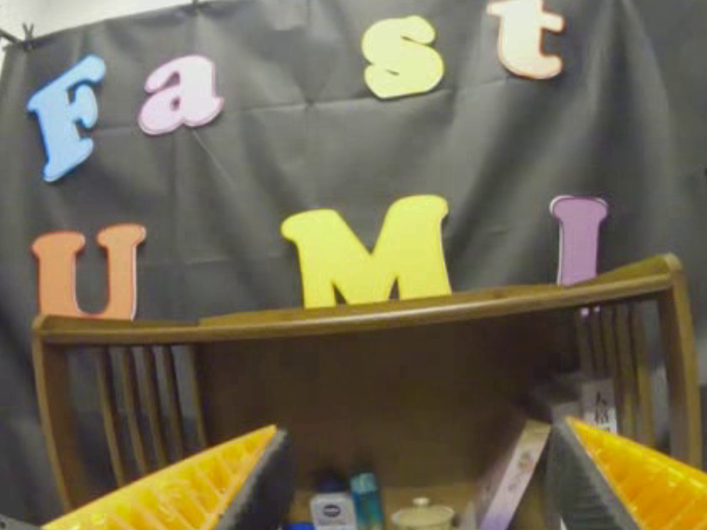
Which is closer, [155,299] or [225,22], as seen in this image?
[155,299]

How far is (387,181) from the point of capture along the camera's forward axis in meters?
1.209

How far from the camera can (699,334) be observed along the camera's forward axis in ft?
3.226

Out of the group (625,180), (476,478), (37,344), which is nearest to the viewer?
(37,344)

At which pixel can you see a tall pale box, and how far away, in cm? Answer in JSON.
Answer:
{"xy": [501, 498], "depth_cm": 53.6}

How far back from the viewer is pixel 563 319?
0.687 m

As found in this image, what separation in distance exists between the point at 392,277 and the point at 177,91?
2.551 feet

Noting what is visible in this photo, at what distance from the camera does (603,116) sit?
1162 millimetres

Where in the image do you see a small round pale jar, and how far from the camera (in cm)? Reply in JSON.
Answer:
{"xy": [425, 522], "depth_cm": 62.5}

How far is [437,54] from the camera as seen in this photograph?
125.8 centimetres

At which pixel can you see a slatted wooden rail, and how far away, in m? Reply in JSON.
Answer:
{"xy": [356, 314], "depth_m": 0.410}

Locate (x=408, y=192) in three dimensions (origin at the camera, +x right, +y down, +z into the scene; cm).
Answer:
(12.4, -18.8, 120.3)

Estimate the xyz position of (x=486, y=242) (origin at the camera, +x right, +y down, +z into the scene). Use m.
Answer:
(0.291, -0.055, 1.168)

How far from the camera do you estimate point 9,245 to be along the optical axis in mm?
1188

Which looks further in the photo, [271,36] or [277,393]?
[271,36]

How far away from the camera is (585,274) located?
1.120 m

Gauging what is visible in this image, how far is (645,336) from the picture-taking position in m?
0.490

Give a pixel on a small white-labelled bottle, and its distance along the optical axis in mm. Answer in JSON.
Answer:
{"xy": [333, 517], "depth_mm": 665}

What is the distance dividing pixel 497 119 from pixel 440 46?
11.41 inches

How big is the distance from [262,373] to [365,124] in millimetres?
751

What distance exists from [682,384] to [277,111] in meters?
1.139
